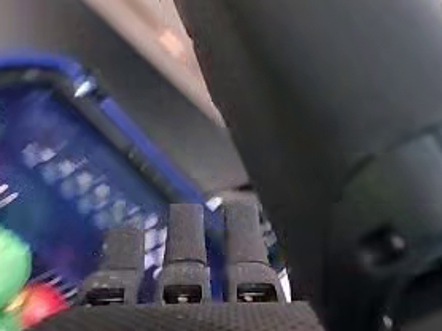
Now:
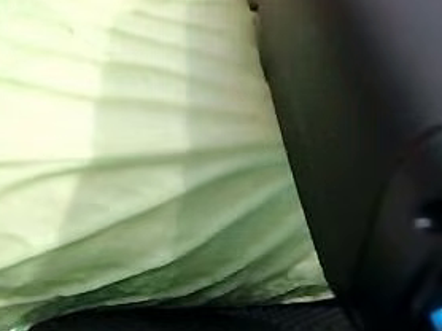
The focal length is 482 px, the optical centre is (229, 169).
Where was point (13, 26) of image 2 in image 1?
hidden
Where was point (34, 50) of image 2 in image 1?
out of view
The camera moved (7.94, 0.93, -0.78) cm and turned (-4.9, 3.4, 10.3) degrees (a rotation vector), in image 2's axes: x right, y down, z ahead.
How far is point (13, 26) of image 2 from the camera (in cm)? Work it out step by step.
Same point in image 1: hidden, so can't triangulate
Estimated depth ~ 10.8 cm
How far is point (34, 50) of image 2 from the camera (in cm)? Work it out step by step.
Same point in image 1: out of view, so can't triangulate
Estimated depth ~ 10.5 cm
